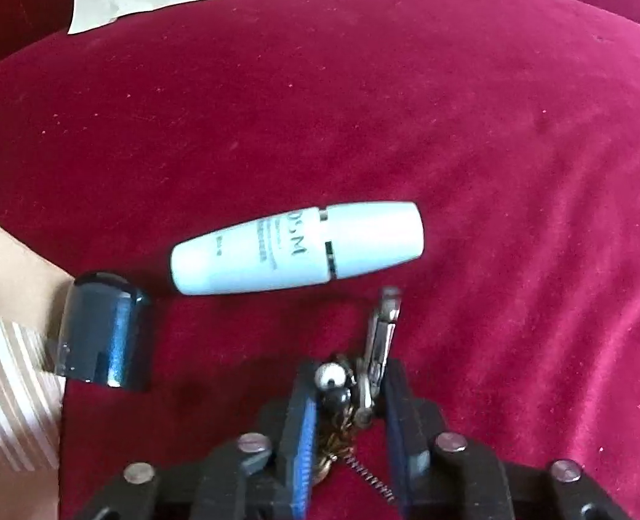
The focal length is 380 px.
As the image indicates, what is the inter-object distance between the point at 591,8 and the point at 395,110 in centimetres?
27.3

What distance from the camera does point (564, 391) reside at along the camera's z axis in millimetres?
113

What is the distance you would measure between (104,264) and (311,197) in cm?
9.5

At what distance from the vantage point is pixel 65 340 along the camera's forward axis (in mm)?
104

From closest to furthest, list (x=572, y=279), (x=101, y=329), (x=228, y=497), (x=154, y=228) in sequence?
1. (x=228, y=497)
2. (x=101, y=329)
3. (x=572, y=279)
4. (x=154, y=228)

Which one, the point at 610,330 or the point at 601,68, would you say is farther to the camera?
the point at 601,68

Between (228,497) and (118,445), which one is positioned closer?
(228,497)

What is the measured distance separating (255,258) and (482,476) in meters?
0.090

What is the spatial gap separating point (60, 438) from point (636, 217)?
28.1cm

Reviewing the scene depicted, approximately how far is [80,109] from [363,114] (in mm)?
178

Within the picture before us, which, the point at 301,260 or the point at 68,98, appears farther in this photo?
the point at 68,98

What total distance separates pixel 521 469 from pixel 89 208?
0.199m

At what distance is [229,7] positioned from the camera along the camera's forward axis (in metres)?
0.223

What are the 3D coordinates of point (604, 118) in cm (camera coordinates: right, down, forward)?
(16.1, -8.4, 16.1)

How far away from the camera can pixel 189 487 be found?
6.9cm

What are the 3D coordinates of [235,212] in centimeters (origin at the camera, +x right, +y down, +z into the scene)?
(-3.5, -1.9, 15.1)

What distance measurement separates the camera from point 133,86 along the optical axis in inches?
7.63

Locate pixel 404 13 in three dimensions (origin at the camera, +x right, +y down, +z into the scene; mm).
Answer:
(51, -162, 204)

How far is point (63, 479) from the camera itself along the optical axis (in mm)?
112

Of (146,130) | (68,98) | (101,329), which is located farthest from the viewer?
(68,98)

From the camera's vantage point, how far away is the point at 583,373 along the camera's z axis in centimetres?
11.5

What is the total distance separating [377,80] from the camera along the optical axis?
0.579 ft

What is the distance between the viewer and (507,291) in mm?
130
